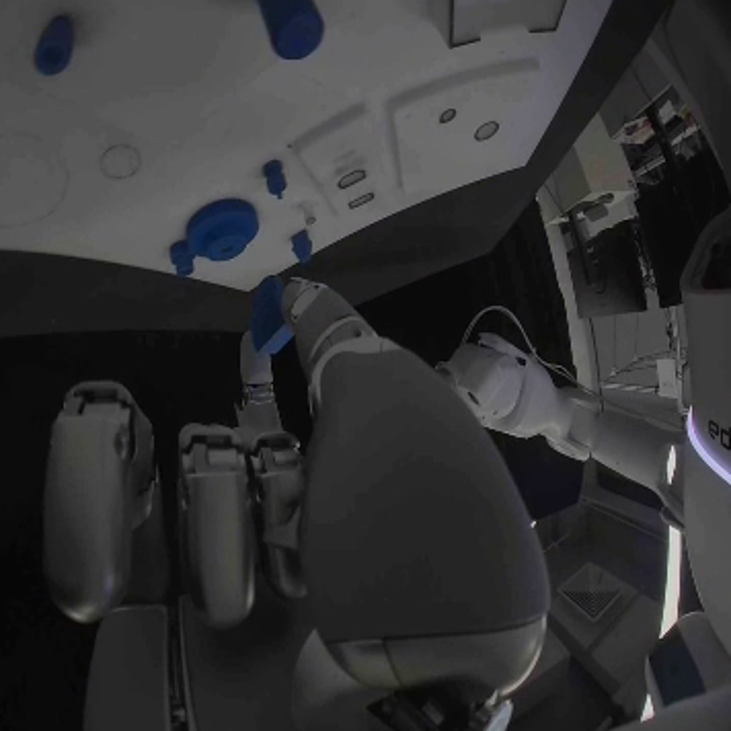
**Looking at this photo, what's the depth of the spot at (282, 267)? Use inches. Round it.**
14

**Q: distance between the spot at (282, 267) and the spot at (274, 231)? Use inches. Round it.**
4

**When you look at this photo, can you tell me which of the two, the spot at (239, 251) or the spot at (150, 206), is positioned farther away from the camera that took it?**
spot at (239, 251)

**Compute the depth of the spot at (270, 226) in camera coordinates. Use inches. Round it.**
10

